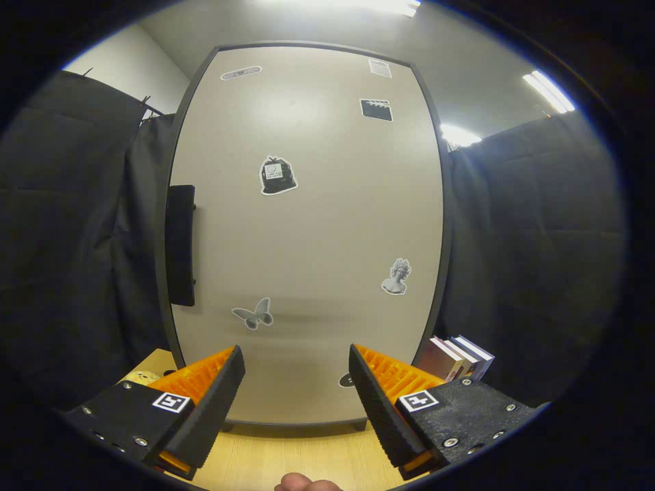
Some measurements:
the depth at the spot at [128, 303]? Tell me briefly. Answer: Depth: 796 millimeters.
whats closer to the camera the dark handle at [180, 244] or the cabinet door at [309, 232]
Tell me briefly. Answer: Going with the dark handle.
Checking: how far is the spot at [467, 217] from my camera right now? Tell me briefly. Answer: About 853 millimeters from the camera.
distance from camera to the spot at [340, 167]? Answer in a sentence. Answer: It's about 241 millimeters away.
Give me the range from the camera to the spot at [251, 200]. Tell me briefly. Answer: Estimated at 226 millimeters.
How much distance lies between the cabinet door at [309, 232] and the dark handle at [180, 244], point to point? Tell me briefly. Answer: 137 millimeters or so.
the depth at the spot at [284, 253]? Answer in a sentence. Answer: The spot at [284, 253] sits about 240 millimeters away.
